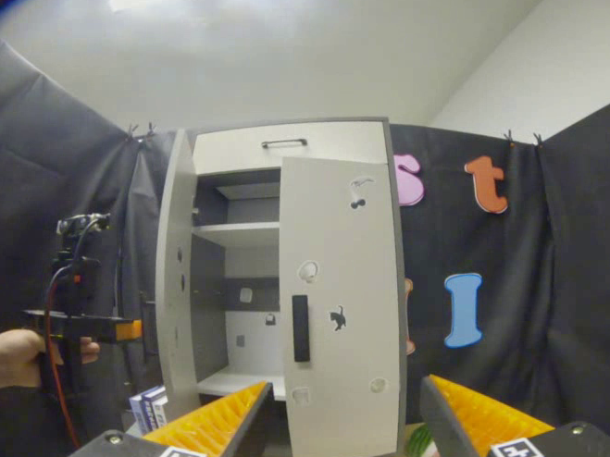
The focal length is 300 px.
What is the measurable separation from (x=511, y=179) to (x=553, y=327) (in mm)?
750

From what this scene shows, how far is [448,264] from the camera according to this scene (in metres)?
0.98

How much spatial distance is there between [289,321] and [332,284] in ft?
0.40

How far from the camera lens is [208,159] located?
0.77 meters

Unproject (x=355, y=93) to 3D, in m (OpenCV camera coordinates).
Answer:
(0.408, -1.366, 2.360)

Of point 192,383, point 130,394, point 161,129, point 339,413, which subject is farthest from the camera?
point 161,129

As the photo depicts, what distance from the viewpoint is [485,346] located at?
89.1cm

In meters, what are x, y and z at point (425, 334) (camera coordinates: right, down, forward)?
(0.426, 0.425, 0.931)

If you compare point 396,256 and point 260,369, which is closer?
point 396,256

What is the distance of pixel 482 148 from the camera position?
43.79 inches

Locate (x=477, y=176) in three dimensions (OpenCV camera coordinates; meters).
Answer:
(0.700, -0.266, 1.064)

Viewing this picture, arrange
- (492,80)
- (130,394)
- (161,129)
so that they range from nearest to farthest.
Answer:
(130,394) < (161,129) < (492,80)

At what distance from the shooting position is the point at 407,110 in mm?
2585

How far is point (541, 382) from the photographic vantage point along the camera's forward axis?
2.590 ft

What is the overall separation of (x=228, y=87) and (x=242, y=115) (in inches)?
16.84

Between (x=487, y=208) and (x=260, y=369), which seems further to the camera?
(x=487, y=208)

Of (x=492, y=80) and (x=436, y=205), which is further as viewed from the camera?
(x=492, y=80)

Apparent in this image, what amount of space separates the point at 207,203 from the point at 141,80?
196.5cm

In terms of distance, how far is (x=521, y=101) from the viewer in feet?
4.40

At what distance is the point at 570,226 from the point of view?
2.782 feet

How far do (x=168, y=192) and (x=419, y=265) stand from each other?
835 mm

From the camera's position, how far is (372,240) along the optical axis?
24.17 inches

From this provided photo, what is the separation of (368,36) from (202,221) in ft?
6.34
